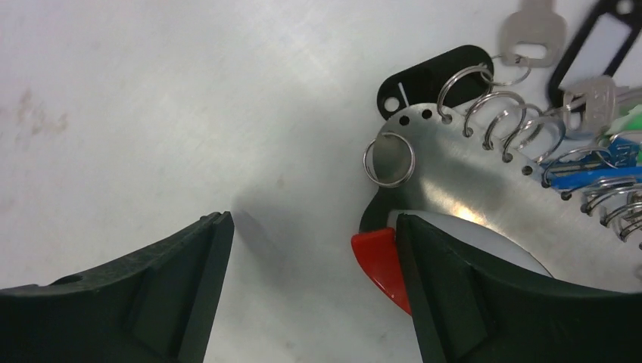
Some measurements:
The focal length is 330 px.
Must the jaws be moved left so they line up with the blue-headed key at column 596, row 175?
No.
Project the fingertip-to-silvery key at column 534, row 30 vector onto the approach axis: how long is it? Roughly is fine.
5 cm.
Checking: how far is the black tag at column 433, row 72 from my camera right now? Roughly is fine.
13 cm.
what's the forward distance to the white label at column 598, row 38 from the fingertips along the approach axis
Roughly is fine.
4 cm.
